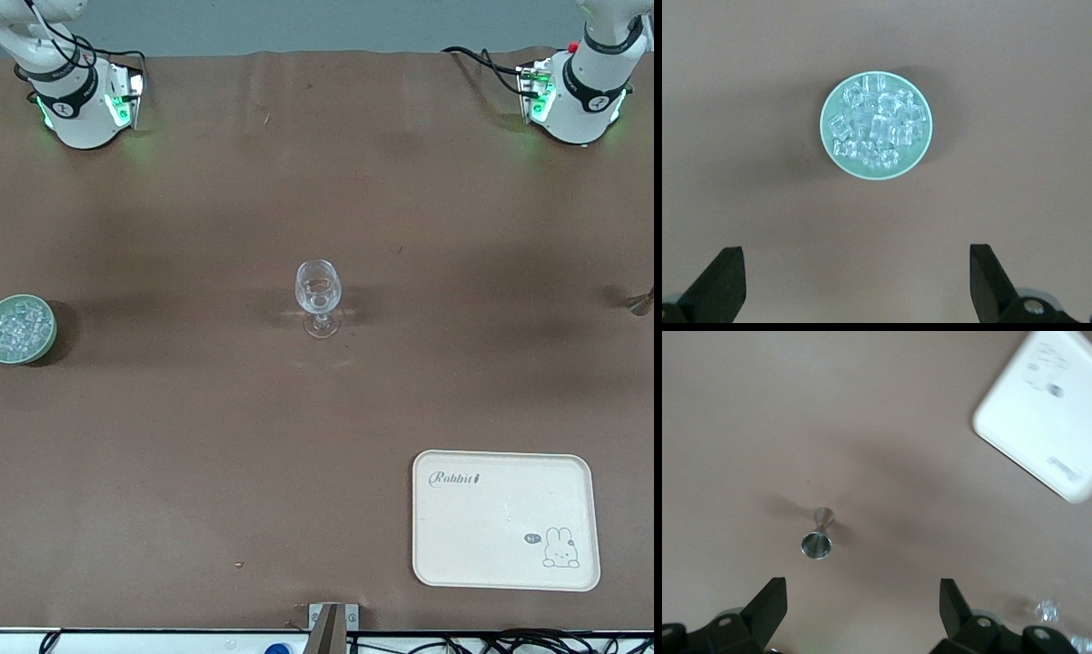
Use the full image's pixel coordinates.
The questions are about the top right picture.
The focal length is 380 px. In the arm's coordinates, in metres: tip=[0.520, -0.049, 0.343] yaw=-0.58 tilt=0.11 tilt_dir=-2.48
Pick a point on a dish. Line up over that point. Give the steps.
Dish: pixel (876, 126)
Where the gripper would land: (879, 107)
Offset right in the picture ≈ -0.005 m
Offset up in the picture ≈ -0.024 m
Picture right, in the arm's axes = (cos(yaw), sin(yaw)) = (cos(-0.58), sin(-0.58)) = (0.836, -0.548)
Picture up, in the arm's axes = (-sin(yaw), cos(yaw)) = (0.548, 0.836)
Move = offset right × picture right + offset up × picture up = -0.005 × (0.836, -0.548) + (-0.024) × (0.548, 0.836) = (-0.017, -0.017) m
Target = tip + move = (0.520, -0.049) + (-0.017, -0.017) = (0.503, -0.066) m
Length of the move = √((-0.017)² + (-0.017)²) = 0.024 m
Lined up already (within 0.02 m)? 0.024 ≥ 0.02, so no
